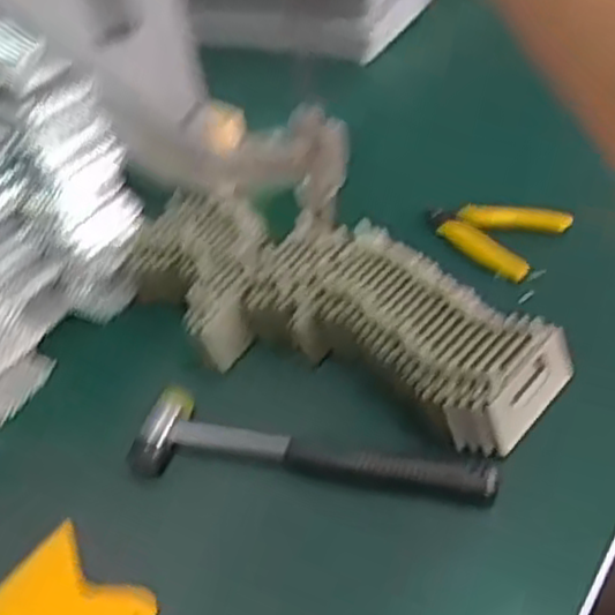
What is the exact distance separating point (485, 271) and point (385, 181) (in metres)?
0.38

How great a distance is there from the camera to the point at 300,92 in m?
0.99

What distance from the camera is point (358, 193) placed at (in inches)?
42.04

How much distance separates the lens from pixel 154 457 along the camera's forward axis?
56.9 centimetres

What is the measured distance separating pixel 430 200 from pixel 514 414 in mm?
531

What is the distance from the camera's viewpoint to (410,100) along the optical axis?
957 millimetres

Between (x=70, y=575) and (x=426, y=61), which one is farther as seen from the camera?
(x=426, y=61)

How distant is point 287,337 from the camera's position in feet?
2.06

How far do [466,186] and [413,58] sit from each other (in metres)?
0.15

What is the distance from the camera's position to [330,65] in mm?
972

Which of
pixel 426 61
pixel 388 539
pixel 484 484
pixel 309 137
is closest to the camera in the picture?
pixel 309 137

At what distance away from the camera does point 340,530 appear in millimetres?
734

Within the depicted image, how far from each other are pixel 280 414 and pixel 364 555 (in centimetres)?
18.0

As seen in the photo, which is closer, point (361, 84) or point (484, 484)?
point (484, 484)

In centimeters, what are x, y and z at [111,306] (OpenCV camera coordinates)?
(-15.6, 0.0, 71.2)

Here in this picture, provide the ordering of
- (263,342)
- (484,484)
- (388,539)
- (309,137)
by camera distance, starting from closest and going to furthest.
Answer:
(309,137), (484,484), (263,342), (388,539)

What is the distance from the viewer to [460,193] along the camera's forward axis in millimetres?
1009

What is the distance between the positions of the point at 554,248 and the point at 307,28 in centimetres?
45.1

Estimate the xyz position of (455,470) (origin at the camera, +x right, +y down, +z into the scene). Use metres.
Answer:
(0.089, 0.098, 0.516)

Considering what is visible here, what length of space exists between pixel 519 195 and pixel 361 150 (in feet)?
0.62

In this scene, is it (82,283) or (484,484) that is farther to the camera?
(82,283)

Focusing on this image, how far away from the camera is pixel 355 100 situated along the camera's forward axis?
0.99m

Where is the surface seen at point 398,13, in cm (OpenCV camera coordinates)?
(9.3, -29.3, 91.3)
